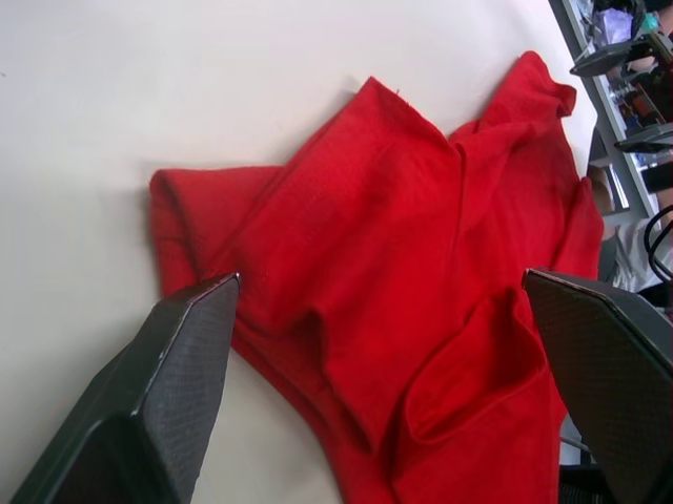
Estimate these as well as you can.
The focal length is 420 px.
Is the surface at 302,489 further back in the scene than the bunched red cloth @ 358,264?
nope
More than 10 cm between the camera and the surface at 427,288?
yep
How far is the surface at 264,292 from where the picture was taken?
about 10 cm
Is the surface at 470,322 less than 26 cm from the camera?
yep
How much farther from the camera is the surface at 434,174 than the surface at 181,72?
about 6 cm
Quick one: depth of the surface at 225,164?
about 11 cm
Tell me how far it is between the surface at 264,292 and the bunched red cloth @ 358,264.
about 4 cm
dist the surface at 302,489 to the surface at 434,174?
about 12 cm
